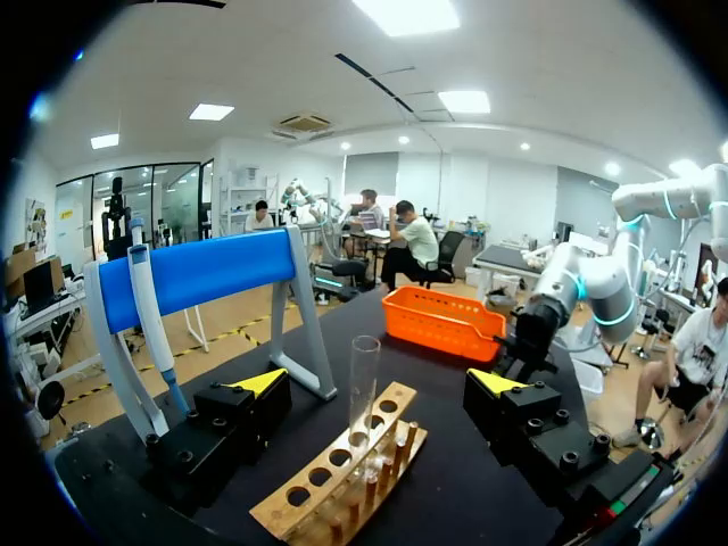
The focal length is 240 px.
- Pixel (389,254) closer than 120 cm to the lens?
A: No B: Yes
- A
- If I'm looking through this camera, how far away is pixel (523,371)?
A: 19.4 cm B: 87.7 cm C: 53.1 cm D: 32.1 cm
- D
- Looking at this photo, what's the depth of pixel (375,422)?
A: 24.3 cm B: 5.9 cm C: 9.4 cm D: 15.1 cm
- A
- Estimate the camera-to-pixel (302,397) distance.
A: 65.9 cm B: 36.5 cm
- B
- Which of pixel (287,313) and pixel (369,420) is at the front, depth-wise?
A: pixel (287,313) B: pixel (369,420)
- B
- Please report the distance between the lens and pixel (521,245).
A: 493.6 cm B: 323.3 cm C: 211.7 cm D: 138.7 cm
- B
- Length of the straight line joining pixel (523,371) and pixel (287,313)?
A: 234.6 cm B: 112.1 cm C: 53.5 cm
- A
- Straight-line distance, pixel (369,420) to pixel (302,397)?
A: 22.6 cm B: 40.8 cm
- A
